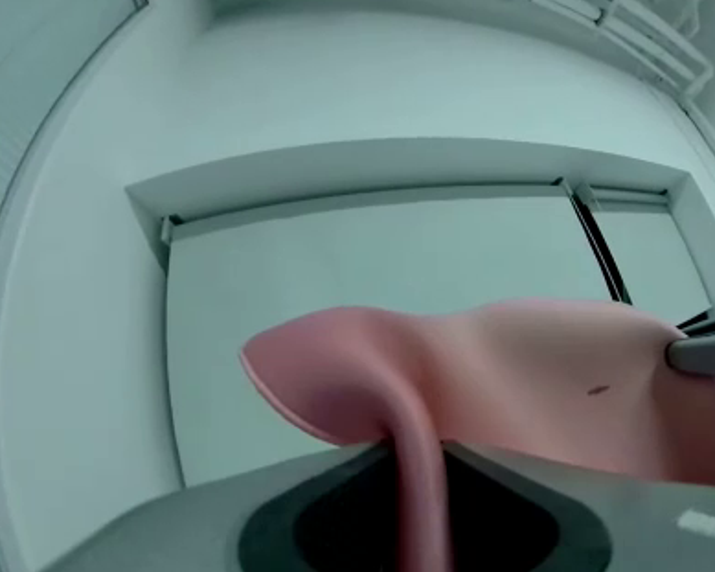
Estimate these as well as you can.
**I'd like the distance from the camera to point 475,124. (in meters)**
Roughly 0.678 meters.

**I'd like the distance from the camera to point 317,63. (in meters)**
Roughly 0.798 meters.

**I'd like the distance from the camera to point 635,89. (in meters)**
Roughly 0.942 meters.

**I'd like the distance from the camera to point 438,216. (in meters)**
Roughly 0.744 meters.

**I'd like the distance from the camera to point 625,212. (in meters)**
Roughly 0.838 meters.

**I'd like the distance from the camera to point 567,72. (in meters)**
Roughly 0.874 meters.

